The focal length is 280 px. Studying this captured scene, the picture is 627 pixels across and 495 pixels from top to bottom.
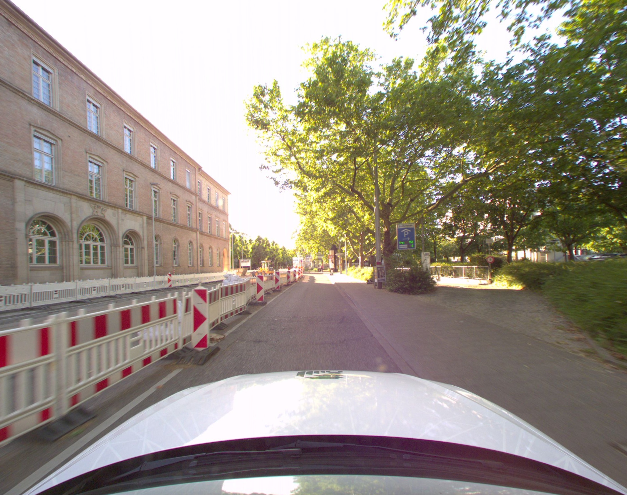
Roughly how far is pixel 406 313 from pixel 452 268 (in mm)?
17394

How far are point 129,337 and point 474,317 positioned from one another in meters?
7.40

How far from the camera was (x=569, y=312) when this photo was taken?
5.27m

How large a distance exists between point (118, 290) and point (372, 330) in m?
16.4

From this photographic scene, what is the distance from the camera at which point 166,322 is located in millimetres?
4481

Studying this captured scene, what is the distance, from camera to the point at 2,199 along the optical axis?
12.8 m

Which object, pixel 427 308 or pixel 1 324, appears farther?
pixel 1 324

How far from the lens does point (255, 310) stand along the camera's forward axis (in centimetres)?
987

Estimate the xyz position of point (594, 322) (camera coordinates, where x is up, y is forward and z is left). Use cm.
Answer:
(-119, 441, -449)

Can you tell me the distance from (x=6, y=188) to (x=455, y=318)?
62.4ft

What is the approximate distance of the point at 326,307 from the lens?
402 inches

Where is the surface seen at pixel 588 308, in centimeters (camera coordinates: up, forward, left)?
(-104, 471, -469)

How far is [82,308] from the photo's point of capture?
1303 cm

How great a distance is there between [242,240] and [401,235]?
59.4 m

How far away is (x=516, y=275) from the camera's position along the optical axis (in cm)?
1365

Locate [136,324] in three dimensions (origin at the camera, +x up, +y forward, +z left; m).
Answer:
(-1.06, 3.86, 2.45)

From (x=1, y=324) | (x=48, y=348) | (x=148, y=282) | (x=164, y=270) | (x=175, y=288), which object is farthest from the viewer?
(x=164, y=270)

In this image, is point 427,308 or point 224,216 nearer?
point 427,308

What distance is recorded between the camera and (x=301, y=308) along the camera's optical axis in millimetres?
10103

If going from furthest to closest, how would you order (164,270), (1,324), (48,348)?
(164,270) > (1,324) > (48,348)

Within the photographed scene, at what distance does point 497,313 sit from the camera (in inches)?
291

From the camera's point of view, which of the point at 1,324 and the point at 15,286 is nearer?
the point at 1,324

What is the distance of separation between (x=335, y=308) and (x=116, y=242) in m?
17.6
